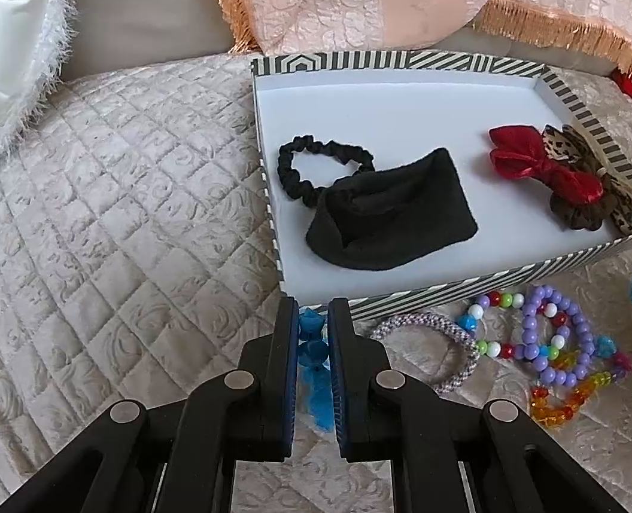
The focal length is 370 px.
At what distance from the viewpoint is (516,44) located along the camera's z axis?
1.226 feet

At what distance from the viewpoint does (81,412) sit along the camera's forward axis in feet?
0.557

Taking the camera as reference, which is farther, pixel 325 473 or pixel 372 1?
pixel 372 1

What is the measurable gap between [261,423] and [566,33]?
0.552 m

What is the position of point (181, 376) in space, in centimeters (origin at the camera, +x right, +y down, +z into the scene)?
(-7.4, 6.8, 18.9)

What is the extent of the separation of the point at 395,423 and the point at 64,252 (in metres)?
0.252

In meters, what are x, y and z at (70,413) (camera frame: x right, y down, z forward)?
(-0.143, 0.096, 0.168)

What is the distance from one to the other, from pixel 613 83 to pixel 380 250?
2.017ft

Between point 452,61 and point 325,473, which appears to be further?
point 452,61

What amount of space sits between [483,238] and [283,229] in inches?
5.43

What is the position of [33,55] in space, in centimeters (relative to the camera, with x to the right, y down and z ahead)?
(-25.8, -17.5, 22.3)

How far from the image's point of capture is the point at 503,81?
1.104ft

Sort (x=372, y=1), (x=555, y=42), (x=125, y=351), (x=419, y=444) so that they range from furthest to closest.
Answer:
1. (x=555, y=42)
2. (x=372, y=1)
3. (x=125, y=351)
4. (x=419, y=444)

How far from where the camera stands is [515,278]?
19.9cm

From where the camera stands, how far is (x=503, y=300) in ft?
0.699

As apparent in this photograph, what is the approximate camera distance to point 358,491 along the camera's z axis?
158mm

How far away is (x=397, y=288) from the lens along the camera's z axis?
0.721 ft

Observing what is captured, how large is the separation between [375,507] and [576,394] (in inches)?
5.49

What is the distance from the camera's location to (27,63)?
22.3cm

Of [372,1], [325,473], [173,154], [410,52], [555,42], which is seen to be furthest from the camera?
[555,42]

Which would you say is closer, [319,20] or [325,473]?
[325,473]

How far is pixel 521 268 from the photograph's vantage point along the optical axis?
18.7 cm

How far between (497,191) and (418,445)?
9.83 inches
